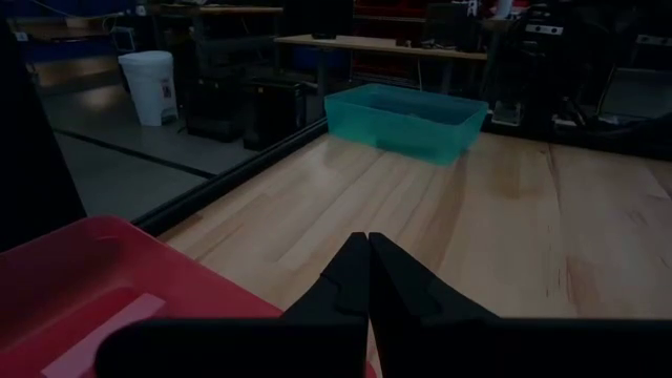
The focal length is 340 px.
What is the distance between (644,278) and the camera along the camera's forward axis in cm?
31.9

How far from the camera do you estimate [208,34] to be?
134.74 inches

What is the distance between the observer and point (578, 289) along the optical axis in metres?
0.30

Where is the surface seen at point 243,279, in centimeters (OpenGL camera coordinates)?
(-8.6, -7.9, -30.7)

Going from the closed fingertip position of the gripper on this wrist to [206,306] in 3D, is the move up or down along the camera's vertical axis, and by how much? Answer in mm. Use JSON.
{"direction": "down", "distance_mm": 65}

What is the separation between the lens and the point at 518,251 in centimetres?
35.1

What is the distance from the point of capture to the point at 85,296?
10.97 inches

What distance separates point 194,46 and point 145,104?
0.77 meters

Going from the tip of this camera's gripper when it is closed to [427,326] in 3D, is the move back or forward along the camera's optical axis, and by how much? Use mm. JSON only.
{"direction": "back", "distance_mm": 54}

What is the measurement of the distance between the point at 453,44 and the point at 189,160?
7.564 feet

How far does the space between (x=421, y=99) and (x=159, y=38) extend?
11.656 feet

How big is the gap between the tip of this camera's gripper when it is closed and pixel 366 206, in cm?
31.5

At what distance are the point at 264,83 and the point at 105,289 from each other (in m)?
2.48

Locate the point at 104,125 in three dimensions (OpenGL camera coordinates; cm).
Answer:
(-226.5, 65.0, -325.8)

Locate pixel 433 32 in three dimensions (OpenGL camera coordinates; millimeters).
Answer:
(835, 1417, -2981)

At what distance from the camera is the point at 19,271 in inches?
9.25

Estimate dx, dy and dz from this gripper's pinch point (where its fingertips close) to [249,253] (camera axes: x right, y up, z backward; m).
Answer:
(-0.099, -0.042, -0.230)

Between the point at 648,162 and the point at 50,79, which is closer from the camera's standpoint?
the point at 648,162

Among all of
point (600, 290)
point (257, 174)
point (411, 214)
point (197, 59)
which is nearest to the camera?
point (600, 290)

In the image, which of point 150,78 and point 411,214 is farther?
point 150,78

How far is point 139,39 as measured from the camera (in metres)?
3.46

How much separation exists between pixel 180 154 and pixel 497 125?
2.58 m

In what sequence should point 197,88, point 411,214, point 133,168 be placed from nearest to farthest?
point 411,214
point 133,168
point 197,88

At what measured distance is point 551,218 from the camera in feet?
1.34

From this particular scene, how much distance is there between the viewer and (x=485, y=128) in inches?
27.21

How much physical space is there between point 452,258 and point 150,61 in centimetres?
339.1

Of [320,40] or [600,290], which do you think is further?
[320,40]
